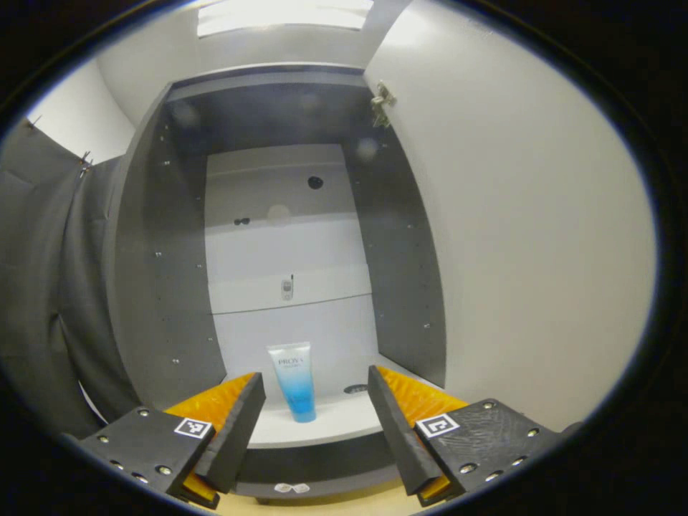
What's the depth of the tube in this frame (mm)? It may not be in the frame, in which case answer absent.

244

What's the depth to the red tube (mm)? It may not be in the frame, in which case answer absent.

absent

